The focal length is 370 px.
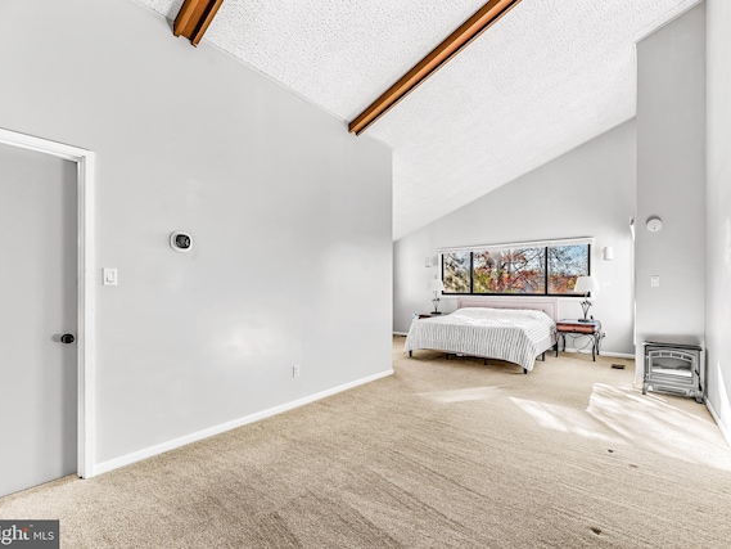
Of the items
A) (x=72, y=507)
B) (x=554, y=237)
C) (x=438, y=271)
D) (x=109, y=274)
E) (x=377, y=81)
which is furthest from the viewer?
(x=438, y=271)

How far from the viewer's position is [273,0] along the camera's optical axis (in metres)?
2.68

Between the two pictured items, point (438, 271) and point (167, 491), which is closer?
point (167, 491)

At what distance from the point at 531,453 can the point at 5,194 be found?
367 cm

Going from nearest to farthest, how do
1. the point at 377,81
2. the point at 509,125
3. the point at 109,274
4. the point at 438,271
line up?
the point at 109,274 < the point at 377,81 < the point at 509,125 < the point at 438,271

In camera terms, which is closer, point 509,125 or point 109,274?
point 109,274

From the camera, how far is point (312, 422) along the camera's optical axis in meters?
3.21

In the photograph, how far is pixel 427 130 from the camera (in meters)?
4.67

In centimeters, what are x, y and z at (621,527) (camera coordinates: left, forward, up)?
(-125, 173, -123)

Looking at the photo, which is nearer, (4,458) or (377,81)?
(4,458)

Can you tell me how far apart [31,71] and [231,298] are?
1.84 m

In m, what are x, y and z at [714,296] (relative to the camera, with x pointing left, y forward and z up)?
(-3.22, 3.24, -0.20)

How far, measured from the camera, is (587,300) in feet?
19.9

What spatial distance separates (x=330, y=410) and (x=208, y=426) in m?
1.06

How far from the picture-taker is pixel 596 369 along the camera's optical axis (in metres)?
4.98

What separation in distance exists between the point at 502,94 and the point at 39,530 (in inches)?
210

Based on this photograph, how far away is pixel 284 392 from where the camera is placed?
11.6 ft

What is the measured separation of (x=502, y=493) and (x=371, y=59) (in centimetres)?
358

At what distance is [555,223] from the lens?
6.47 meters

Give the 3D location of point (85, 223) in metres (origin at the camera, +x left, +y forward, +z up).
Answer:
(1.74, 2.37, 0.32)

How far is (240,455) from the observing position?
8.58 feet

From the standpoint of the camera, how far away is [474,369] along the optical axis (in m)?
4.98

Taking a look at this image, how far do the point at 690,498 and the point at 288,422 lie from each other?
9.11 feet
